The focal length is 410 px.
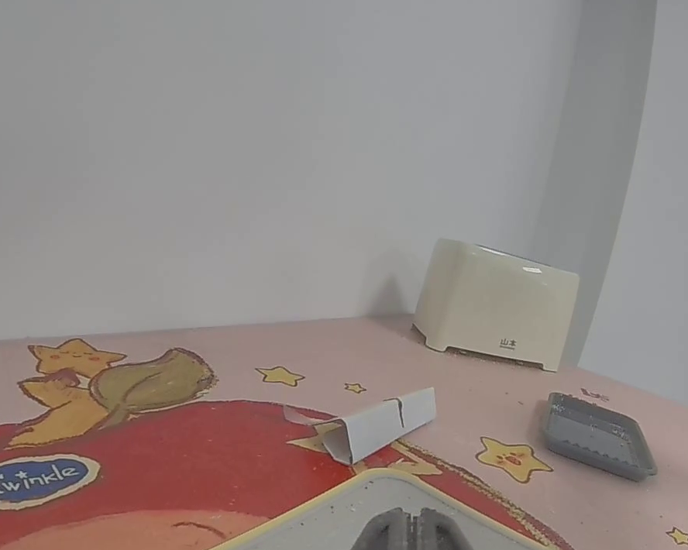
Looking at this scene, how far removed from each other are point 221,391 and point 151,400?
0.05 m

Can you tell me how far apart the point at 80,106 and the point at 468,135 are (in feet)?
2.37

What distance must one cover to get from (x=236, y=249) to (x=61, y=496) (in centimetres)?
32.3

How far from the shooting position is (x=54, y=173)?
0.28 m

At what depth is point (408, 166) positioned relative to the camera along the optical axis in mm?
672

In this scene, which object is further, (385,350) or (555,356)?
(555,356)

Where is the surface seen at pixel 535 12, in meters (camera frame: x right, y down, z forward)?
(0.512, -0.758, 0.958)

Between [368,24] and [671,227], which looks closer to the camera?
[368,24]

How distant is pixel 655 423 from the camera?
0.40 metres

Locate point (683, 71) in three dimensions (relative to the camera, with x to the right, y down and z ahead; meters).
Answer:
(1.106, -0.723, 1.002)

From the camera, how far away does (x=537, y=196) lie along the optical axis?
133.9 cm

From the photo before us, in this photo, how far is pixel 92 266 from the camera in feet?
1.06

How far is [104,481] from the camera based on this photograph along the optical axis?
16.6 cm

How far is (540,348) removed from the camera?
1.841ft

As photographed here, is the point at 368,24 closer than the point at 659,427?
No

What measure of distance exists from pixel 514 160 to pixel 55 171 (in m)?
1.08

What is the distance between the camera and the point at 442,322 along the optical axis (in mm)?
554

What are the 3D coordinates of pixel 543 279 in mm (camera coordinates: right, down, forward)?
(290, 3, 548)

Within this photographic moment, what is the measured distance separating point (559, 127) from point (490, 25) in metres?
0.81

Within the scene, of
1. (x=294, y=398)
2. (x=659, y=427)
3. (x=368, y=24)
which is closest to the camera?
(x=294, y=398)

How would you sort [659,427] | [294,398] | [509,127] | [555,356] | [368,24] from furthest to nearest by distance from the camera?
[509,127] → [555,356] → [368,24] → [659,427] → [294,398]

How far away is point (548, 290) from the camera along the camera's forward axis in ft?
1.81

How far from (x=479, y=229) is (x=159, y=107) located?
822 mm
